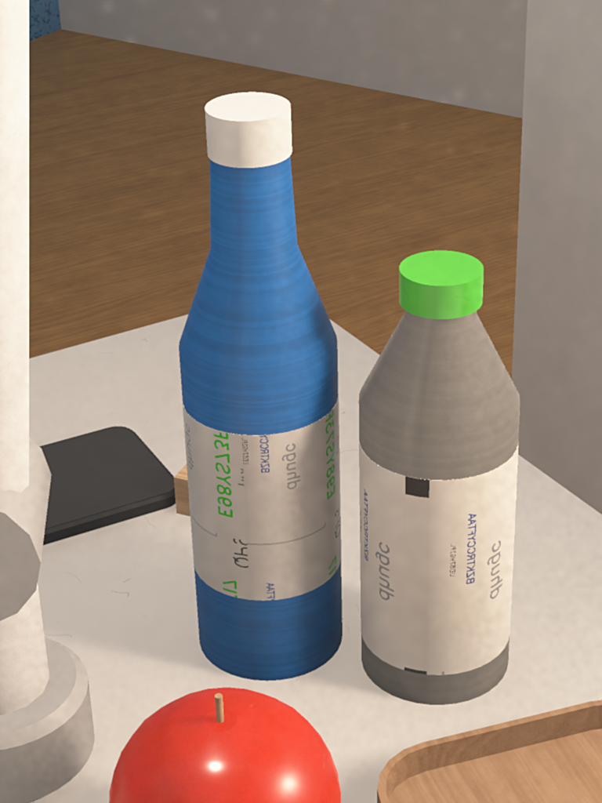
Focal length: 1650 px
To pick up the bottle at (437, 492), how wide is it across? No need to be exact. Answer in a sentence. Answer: A grasp on the bottle at (437, 492) requires a jaw opening of about 59 mm.
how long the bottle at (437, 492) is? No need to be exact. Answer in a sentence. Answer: The physical length of the bottle at (437, 492) comes to roughly 181 mm.
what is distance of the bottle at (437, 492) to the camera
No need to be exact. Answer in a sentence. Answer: The camera sees the bottle at (437, 492) at a depth of 602 mm.
